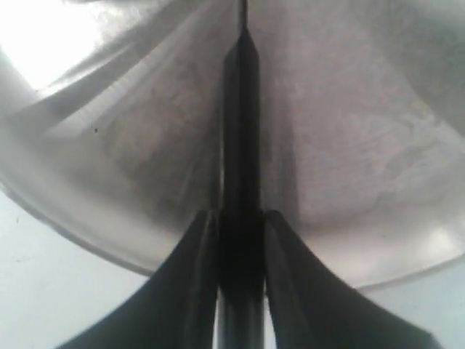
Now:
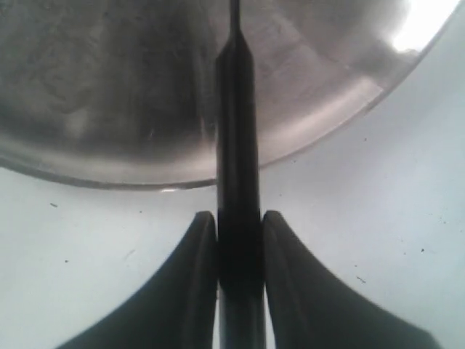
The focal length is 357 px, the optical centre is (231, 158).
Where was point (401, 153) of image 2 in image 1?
out of view
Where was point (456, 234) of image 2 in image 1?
out of view
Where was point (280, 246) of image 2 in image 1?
on the gripper
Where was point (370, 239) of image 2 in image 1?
out of view
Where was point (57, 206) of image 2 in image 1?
hidden
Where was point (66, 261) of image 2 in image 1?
out of view
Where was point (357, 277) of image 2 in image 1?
out of view
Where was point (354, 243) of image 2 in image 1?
out of view
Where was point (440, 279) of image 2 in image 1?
out of view
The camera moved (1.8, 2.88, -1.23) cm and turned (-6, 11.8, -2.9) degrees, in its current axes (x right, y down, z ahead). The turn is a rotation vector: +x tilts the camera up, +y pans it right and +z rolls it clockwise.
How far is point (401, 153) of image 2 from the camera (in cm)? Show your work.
Match in image 1: out of view, so can't triangulate
Estimated depth ≈ 17.6 cm
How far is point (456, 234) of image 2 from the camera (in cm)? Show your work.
Match in image 1: out of view, so can't triangulate
Estimated depth ≈ 19.6 cm
